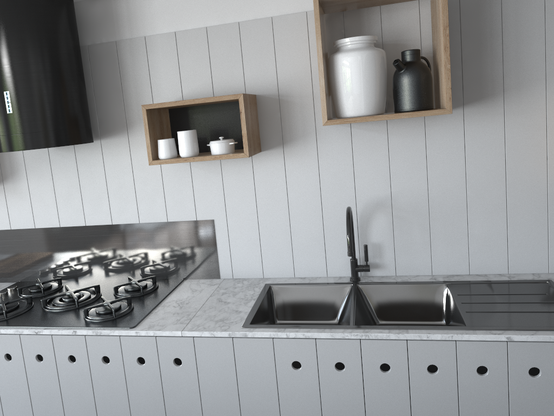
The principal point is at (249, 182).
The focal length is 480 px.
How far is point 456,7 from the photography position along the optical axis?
1924mm

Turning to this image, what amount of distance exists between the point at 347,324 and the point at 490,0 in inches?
54.4

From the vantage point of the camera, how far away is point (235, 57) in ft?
7.09

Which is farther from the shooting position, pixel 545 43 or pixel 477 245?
pixel 477 245

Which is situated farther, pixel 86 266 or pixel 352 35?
pixel 86 266

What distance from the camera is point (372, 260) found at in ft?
7.09

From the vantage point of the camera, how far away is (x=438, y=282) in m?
2.01

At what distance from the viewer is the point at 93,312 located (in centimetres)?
203

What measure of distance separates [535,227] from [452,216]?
12.9 inches

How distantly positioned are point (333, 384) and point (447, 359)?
40cm

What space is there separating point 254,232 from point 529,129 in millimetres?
1240

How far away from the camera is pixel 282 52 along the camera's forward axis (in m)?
2.11

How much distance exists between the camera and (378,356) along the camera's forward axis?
1633mm

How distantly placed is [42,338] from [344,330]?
1.22 metres

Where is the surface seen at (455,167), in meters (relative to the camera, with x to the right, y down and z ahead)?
(0.87, -0.06, 2.02)

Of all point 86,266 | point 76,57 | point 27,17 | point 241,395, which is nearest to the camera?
point 241,395

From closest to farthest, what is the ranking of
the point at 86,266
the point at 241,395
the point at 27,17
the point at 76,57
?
the point at 241,395 < the point at 27,17 < the point at 76,57 < the point at 86,266

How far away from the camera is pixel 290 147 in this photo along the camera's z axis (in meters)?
2.17

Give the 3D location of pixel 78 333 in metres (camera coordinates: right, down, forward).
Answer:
(-0.68, 0.60, 1.90)

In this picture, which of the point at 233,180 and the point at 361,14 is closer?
the point at 361,14

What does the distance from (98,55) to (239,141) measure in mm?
816

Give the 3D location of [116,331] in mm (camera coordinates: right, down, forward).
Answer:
(-516, 581, 1862)

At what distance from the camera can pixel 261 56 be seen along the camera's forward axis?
2134mm
